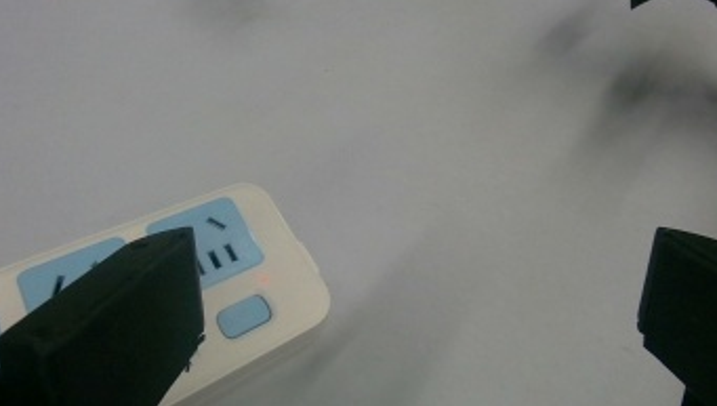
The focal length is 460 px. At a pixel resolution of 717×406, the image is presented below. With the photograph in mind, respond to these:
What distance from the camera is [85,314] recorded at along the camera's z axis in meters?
0.062

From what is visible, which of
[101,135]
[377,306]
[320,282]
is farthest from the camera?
[101,135]

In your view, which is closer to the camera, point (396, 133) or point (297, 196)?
point (297, 196)

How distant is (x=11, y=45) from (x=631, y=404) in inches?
14.38

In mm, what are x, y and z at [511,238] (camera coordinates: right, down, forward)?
(84, 20, 246)

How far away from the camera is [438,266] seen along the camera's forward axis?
22.8 cm

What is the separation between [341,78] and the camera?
28.9cm

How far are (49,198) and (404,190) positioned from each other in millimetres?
169

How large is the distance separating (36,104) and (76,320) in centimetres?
22.5

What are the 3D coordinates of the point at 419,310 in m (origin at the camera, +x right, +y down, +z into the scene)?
(0.029, 0.051, 0.213)

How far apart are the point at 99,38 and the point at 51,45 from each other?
0.94 inches

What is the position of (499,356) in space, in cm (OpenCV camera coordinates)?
(6.6, 7.1, 20.8)

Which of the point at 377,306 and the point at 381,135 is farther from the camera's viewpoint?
the point at 381,135

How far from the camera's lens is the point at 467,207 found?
0.828ft

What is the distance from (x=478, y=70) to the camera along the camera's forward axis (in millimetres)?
322

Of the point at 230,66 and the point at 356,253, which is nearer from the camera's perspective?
the point at 356,253

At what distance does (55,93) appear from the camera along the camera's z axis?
24.2cm

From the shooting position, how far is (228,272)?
0.568 ft

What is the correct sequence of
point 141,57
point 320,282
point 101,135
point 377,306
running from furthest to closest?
point 141,57 → point 101,135 → point 377,306 → point 320,282

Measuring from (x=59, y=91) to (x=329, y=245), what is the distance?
16.1 cm

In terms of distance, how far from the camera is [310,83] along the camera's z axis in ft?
0.926

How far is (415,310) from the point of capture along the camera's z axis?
21.3 centimetres
